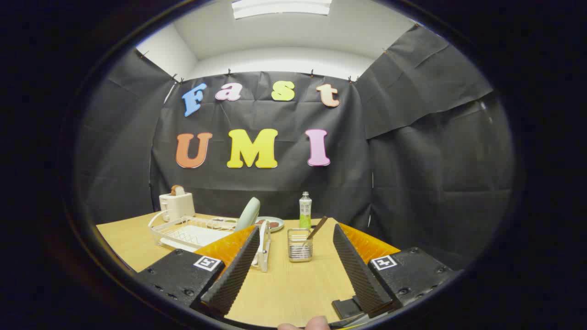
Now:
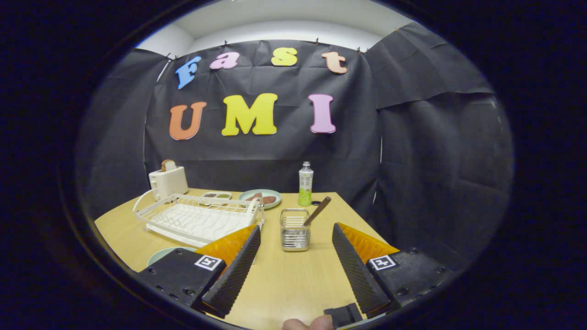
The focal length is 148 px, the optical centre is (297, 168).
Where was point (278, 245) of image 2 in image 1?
[285, 257]
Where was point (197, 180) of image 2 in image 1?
[204, 207]
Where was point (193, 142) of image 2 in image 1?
[200, 172]
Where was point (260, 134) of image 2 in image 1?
[262, 168]
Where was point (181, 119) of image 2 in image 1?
[188, 148]
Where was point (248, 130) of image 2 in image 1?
[251, 163]
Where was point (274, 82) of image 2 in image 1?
[274, 118]
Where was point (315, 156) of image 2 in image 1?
[313, 187]
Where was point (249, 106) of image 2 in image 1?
[252, 141]
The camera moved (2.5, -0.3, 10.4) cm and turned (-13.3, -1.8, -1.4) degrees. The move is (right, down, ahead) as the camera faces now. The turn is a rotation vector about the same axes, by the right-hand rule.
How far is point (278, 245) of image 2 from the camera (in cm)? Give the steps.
In image 1: (285, 257)
Lens distortion: too large to triangulate
Depth ~ 34.2 cm
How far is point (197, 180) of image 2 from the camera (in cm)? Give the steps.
In image 1: (204, 207)
Lens distortion: too large to triangulate
Depth ~ 83.5 cm
